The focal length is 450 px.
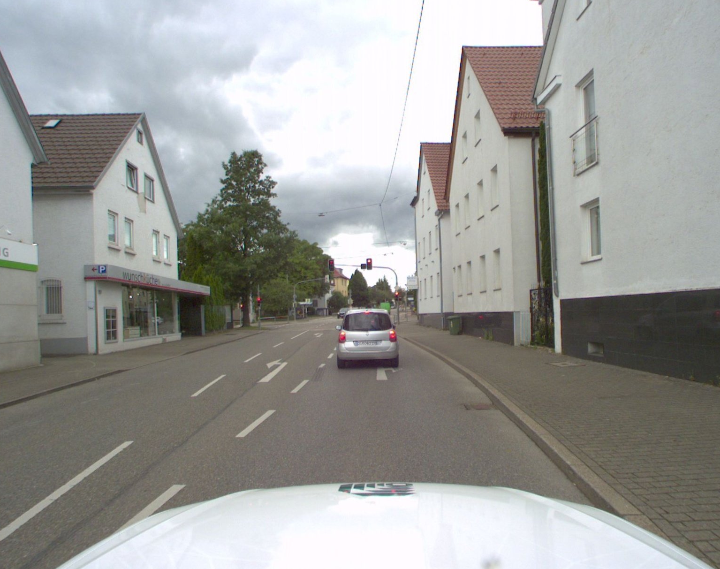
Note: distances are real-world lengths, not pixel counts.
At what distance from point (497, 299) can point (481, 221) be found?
3.57 metres

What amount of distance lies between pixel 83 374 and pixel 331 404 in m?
8.99

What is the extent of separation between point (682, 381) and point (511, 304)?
809 centimetres

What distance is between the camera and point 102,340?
61.5 feet

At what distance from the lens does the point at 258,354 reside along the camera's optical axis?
56.5ft

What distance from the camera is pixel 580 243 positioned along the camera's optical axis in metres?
11.1

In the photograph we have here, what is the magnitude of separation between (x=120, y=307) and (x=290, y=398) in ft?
50.7

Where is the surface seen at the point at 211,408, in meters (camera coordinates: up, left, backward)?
(-2.01, 2.43, -7.40)

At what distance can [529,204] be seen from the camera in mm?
15575

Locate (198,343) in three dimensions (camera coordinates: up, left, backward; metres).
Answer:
(-3.19, 8.75, -24.78)

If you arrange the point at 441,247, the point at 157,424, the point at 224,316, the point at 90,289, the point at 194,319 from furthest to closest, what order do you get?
the point at 224,316, the point at 194,319, the point at 441,247, the point at 90,289, the point at 157,424

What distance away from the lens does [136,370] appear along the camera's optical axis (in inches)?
561

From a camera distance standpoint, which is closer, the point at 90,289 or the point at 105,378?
the point at 105,378

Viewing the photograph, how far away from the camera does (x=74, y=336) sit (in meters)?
18.3

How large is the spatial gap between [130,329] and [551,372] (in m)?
22.2

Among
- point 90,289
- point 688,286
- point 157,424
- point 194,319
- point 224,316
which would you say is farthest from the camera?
point 224,316

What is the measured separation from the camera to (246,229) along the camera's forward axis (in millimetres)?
44613

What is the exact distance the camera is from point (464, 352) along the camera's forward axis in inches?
553

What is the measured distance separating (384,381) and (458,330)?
13.3 m

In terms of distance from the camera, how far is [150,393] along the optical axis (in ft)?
30.8

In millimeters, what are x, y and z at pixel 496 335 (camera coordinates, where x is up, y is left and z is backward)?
(-1925, -5238, -17245)

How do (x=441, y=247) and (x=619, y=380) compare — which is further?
(x=441, y=247)

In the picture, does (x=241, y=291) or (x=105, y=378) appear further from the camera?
(x=241, y=291)
